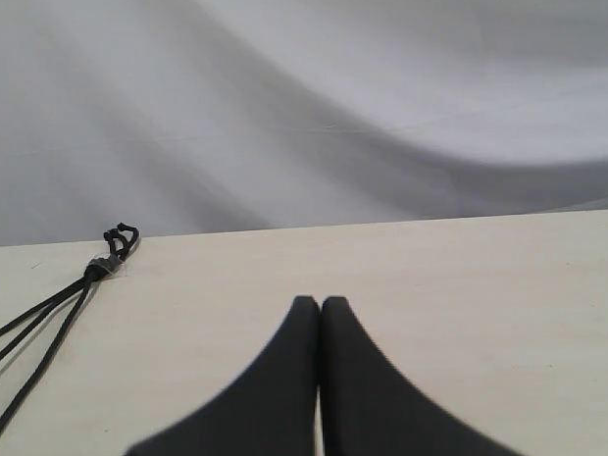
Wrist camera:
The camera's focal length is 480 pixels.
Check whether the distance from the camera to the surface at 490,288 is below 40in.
yes
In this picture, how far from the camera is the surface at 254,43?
roughly 33.0in
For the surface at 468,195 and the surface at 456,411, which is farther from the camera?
the surface at 468,195
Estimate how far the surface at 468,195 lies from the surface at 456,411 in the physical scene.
roughly 23.4in
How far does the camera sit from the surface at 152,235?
roughly 39.7in
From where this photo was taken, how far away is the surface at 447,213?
roughly 36.3in
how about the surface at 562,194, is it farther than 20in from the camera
yes
